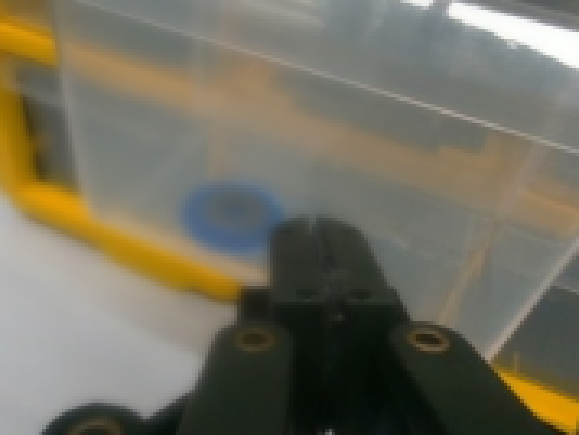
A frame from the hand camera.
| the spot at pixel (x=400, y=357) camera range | 71 millimeters |
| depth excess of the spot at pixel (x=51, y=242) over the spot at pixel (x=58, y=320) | 41 millimeters |
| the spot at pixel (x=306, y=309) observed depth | 81 millimeters |
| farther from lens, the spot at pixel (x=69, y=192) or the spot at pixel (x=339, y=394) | The spot at pixel (x=69, y=192) |
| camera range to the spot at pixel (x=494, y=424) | 58 millimeters |
